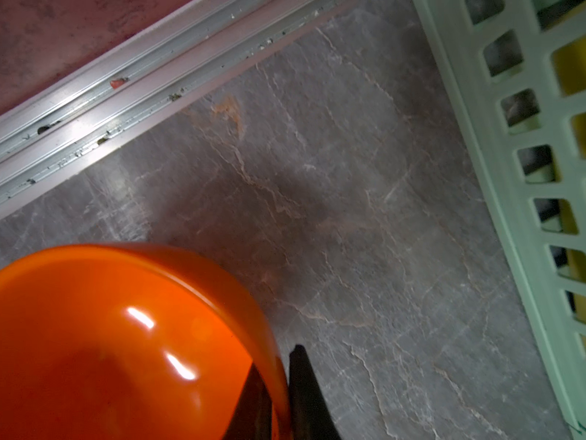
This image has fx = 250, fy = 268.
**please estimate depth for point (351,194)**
12.8cm

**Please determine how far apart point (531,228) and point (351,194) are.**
7.9cm

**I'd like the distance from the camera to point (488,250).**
13.4cm

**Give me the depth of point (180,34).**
15.3cm

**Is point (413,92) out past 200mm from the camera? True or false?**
False

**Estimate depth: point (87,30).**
13.9cm

